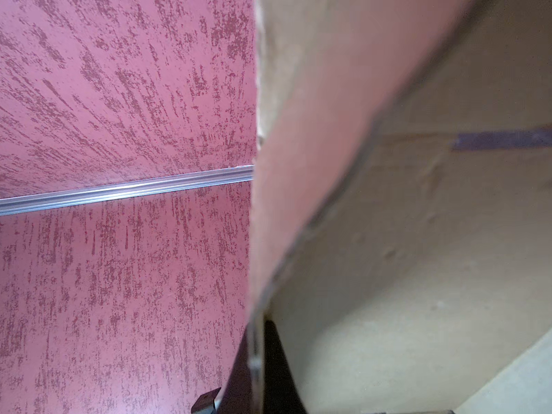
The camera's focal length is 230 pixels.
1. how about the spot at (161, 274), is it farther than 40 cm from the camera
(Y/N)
Y
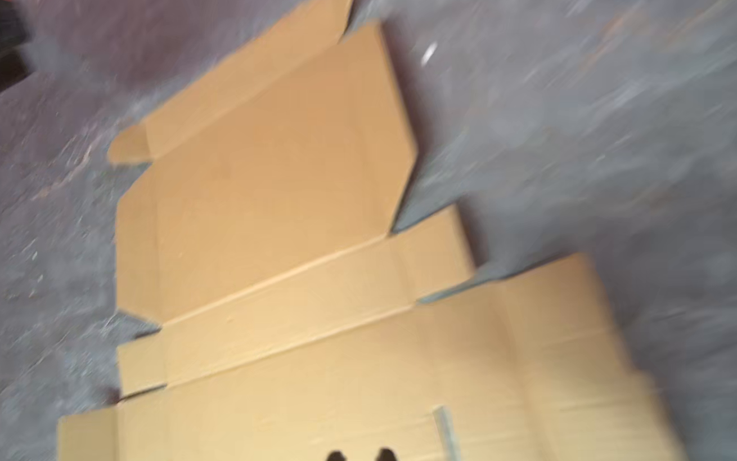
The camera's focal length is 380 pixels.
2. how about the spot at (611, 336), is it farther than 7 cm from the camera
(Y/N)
Y
